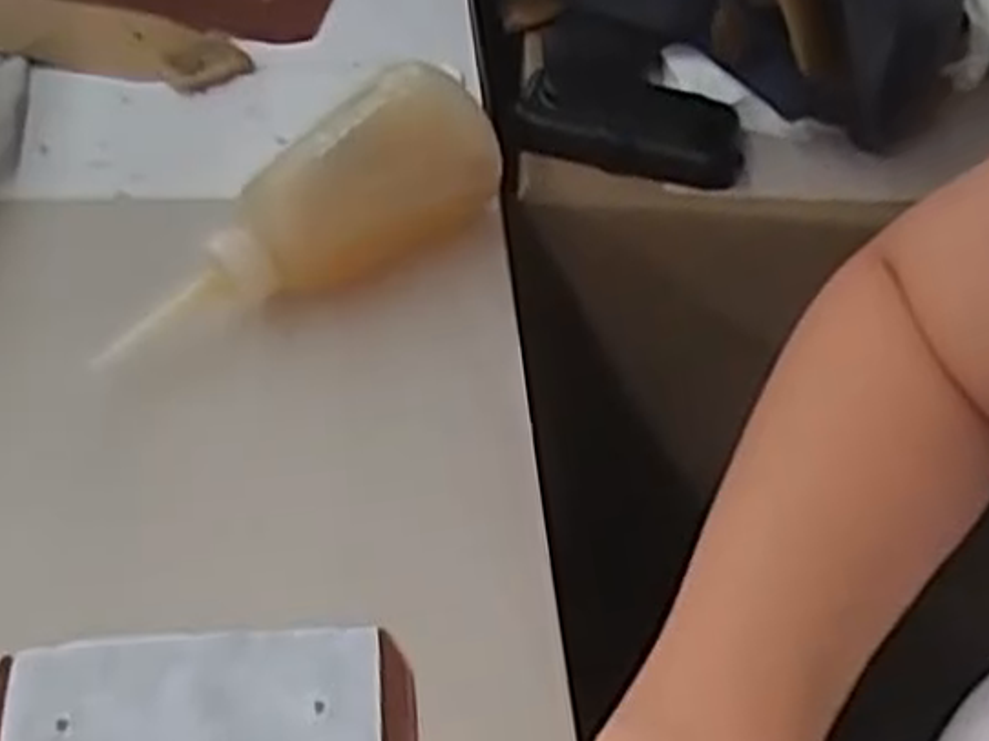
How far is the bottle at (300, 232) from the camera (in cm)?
50.0
